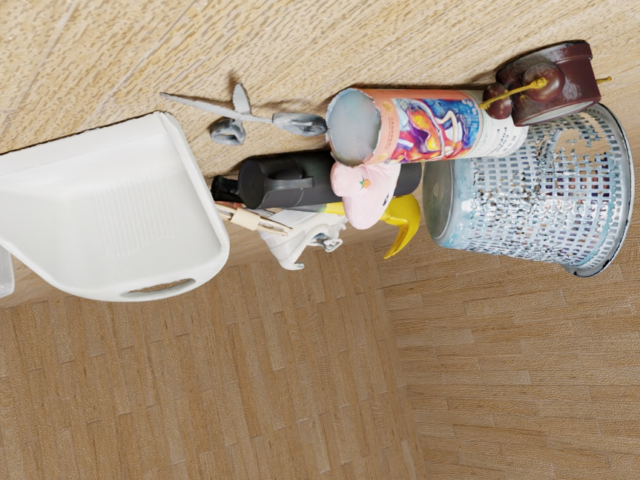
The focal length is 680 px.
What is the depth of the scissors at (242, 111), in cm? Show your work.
Opposite edges: (161, 93), (326, 132)
Actual span across the line of sight ≈ 13.8 cm
Span in the image = √((326 - 161)² + (132 - 93)²) = 170 px
Depth = focal length × actual span / span in the image = 680 × 13.8 / 170 = 55.2 cm
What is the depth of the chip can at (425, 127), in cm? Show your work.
Opposite edges: (327, 127), (528, 127)
Actual span across the line of sight ≈ 19.0 cm
Span in the image = 528 - 327 = 201 px
Depth = focal length × actual span / span in the image = 680 × 19.0 / 201 = 64.3 cm
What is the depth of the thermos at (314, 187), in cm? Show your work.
Opposite edges: (238, 186), (421, 166)
Actual span across the line of sight ≈ 22.6 cm
Span in the image = √((421 - 238)² + (186 - 166)²) = 184 px
Depth = focal length × actual span / span in the image = 680 × 22.6 / 184 = 83.5 cm
